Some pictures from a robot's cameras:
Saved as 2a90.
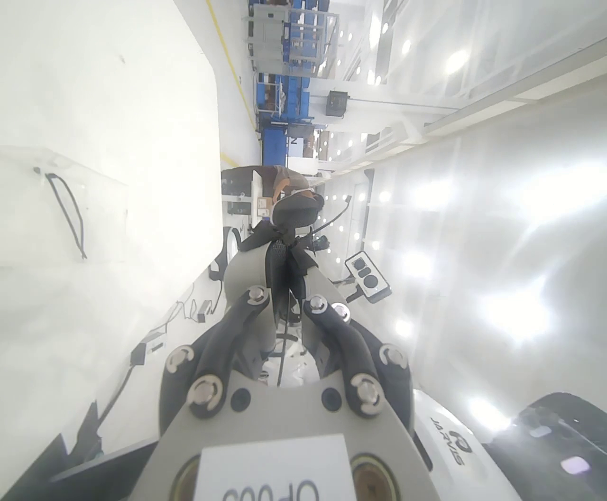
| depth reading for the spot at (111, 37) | 27.5 centimeters |
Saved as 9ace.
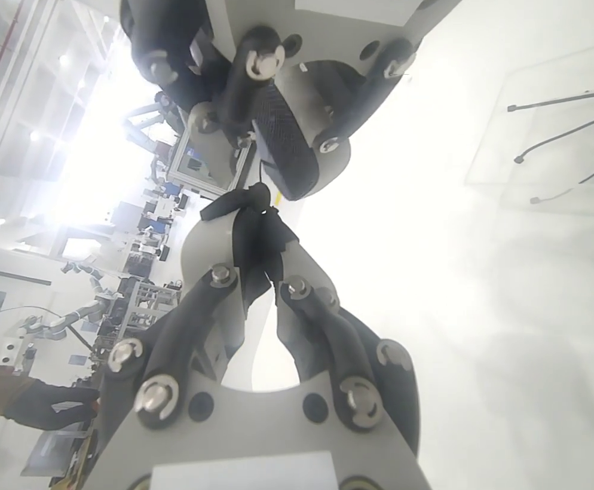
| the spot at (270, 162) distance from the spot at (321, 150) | 2.4 centimeters |
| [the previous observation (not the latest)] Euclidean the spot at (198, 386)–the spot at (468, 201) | 485.5 centimeters |
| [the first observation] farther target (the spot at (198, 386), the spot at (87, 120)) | the spot at (87, 120) |
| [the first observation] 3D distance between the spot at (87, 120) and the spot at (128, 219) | 12.8 centimeters |
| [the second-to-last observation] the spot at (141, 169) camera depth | 34.5 centimeters |
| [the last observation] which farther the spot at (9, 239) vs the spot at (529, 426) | the spot at (9, 239) |
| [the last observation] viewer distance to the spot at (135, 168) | 495.8 centimeters |
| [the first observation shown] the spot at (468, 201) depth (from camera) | 369.5 centimeters |
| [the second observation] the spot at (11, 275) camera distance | 442.3 centimeters |
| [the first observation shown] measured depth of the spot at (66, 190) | 22.3 centimeters |
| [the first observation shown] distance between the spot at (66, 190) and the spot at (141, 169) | 13.9 centimeters |
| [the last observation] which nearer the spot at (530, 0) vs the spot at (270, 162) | the spot at (270, 162) |
